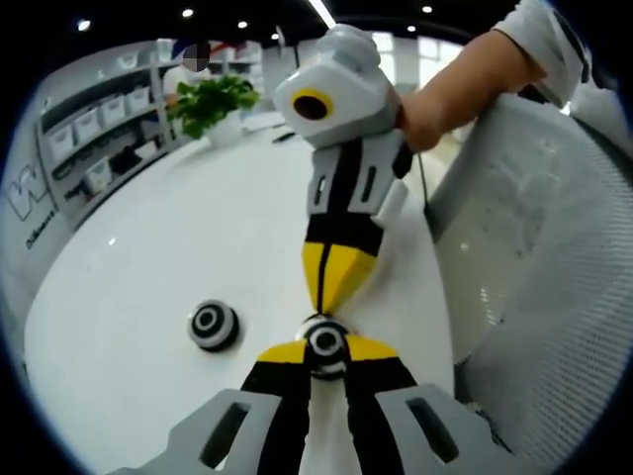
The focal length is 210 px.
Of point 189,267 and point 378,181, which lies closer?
point 378,181

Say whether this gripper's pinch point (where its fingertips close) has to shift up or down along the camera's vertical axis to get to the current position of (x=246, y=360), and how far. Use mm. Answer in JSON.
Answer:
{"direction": "down", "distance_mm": 28}

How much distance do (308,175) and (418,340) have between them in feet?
0.994

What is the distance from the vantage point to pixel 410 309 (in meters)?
0.152

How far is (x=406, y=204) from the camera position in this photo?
262 millimetres

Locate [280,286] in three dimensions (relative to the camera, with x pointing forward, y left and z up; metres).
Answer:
(0.180, 0.037, -0.038)

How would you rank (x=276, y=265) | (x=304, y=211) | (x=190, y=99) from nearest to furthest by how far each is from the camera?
1. (x=276, y=265)
2. (x=304, y=211)
3. (x=190, y=99)

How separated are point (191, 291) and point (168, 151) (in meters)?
2.495

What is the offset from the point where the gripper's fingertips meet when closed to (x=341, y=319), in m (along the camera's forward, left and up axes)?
(0.037, -0.011, 0.000)

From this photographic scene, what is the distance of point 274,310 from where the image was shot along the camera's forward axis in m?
0.162

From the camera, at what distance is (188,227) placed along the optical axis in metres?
0.271

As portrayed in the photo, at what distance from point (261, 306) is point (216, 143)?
2.434ft

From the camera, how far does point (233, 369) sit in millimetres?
124

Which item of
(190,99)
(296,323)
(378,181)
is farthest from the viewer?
(190,99)

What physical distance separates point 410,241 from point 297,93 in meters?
0.177

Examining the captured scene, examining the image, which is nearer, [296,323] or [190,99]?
[296,323]

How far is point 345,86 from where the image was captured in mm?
86

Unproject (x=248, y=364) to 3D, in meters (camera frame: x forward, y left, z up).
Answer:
(0.127, 0.053, -0.088)

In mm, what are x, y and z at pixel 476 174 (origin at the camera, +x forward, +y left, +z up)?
(186, -177, 78)

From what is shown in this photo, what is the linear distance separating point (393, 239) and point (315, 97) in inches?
6.35

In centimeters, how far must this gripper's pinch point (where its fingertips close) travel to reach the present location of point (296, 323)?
4.4

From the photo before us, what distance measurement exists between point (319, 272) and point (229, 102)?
72.5 cm

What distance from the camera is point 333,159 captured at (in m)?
0.143

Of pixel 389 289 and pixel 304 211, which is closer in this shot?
pixel 389 289

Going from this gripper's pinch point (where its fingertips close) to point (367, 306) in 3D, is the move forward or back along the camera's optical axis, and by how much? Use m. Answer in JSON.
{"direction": "forward", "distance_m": 0.043}

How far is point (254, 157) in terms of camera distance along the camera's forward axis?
47.6 centimetres

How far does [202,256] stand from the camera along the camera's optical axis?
8.60 inches
